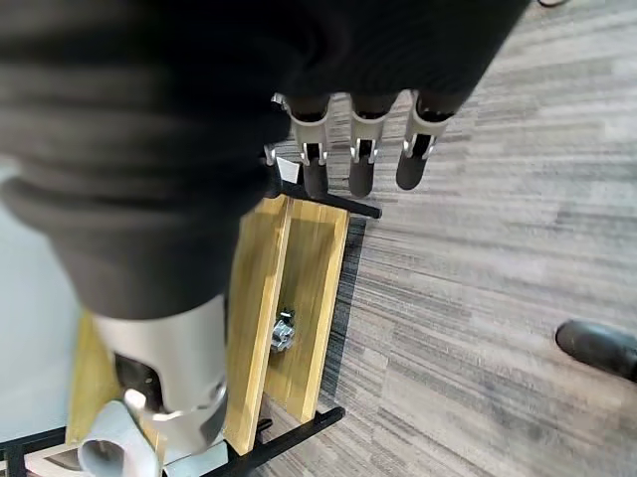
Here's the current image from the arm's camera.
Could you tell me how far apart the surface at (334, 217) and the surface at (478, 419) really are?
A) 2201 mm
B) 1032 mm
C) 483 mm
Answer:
C
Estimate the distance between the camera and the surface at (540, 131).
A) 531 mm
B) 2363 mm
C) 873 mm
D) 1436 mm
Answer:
A
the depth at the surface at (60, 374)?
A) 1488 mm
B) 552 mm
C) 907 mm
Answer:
B
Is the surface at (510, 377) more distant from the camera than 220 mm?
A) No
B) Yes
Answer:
B
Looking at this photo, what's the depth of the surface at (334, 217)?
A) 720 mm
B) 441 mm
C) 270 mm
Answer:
A
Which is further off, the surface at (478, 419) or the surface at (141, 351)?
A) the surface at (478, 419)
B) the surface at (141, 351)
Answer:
A
